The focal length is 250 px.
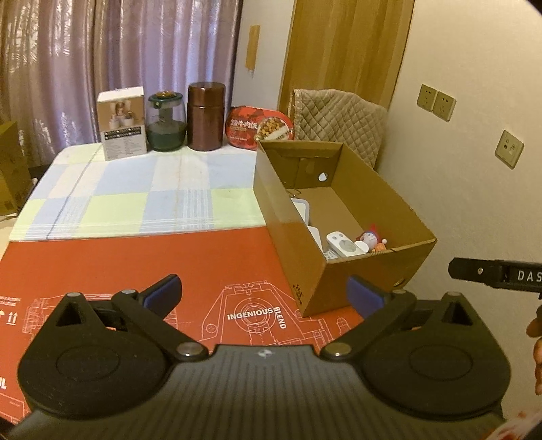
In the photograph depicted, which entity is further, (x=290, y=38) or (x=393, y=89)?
(x=393, y=89)

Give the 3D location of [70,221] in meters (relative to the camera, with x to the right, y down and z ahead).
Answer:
(-0.417, 0.013, 0.426)

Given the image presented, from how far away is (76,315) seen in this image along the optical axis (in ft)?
0.23

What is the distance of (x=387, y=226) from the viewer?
17.62 inches

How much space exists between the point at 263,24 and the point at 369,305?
110.9 cm

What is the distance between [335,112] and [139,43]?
1.21m

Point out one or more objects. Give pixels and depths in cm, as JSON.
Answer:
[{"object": "red sheet", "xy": [135, 257], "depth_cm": 39.6}]

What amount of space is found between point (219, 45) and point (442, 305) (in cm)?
163.9

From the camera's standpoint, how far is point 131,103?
55.3 cm

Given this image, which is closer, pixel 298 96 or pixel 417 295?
pixel 298 96

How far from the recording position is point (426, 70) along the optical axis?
687mm

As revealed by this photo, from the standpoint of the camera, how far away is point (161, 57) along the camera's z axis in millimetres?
1180

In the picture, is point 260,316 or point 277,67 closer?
point 260,316

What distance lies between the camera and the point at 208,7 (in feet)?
3.51

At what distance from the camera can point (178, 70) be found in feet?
4.16

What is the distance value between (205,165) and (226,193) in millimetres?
135

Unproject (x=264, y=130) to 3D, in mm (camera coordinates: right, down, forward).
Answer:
(-2, -250, 719)

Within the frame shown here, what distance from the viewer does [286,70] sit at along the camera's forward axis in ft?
2.37
